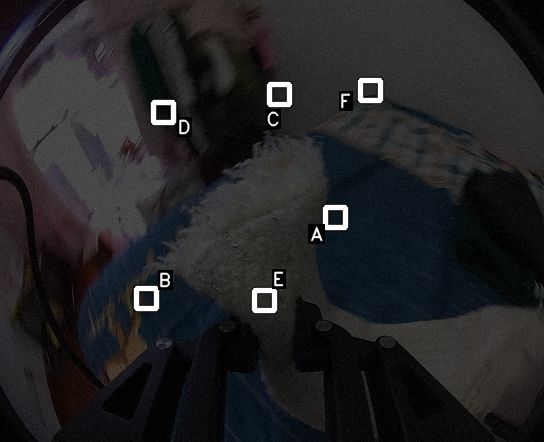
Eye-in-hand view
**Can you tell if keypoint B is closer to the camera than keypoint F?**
Yes

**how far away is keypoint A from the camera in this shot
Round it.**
37 centimeters

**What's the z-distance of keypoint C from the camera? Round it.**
122 centimeters

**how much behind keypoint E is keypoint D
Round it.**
82 centimeters

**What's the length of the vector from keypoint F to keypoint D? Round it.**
110 centimeters

